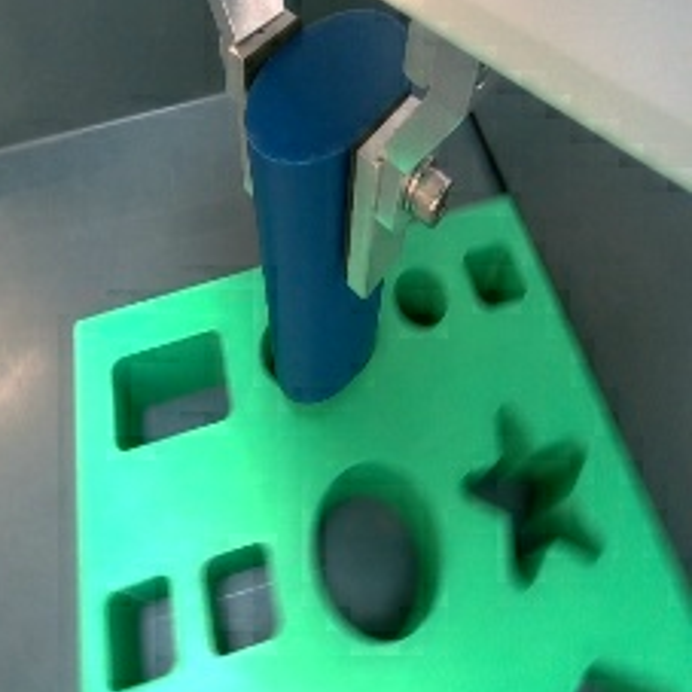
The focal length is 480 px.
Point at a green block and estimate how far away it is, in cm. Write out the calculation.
Position in the image: (477, 416)
Endpoints: (77, 452), (623, 452)
Apparent span = 623 - 77 = 546 px
Real span ≈ 24.0 cm
Distance = focal length * real span / apparent span = 480 * 24.0 / 546 = 21.1 cm
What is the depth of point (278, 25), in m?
0.130
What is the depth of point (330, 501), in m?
0.226
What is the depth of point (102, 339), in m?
0.230
